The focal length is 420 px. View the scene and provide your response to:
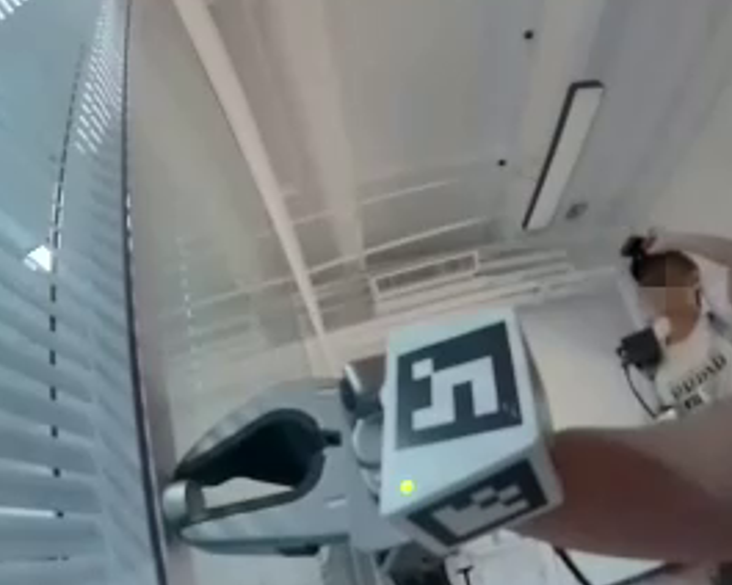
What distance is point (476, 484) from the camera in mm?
136

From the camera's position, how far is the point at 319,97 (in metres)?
2.492

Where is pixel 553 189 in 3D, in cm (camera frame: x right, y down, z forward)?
(112.8, -65.6, 263.5)

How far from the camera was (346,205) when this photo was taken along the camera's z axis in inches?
127.70

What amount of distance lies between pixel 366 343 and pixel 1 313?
3405mm

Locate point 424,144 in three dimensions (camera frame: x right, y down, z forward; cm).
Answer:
(39.9, -99.6, 297.8)

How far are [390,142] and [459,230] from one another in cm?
113.7

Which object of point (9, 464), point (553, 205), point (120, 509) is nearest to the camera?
point (9, 464)

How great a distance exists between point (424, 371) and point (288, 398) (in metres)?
0.085

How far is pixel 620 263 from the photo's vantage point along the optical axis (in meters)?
3.747

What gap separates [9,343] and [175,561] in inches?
6.03

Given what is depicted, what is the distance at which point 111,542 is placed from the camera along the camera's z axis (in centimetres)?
16.3

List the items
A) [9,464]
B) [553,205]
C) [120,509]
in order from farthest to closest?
[553,205]
[120,509]
[9,464]

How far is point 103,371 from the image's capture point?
0.222m

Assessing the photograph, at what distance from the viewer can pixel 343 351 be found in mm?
3556

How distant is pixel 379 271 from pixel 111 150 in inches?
131.88

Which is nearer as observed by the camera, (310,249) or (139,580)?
(139,580)

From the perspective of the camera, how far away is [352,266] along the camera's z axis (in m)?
3.755

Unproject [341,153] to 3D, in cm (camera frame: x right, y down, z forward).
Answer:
(-14.3, -91.7, 286.3)

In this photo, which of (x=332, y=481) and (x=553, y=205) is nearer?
(x=332, y=481)

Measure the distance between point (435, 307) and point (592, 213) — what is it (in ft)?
5.318

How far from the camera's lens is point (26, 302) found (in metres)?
0.179
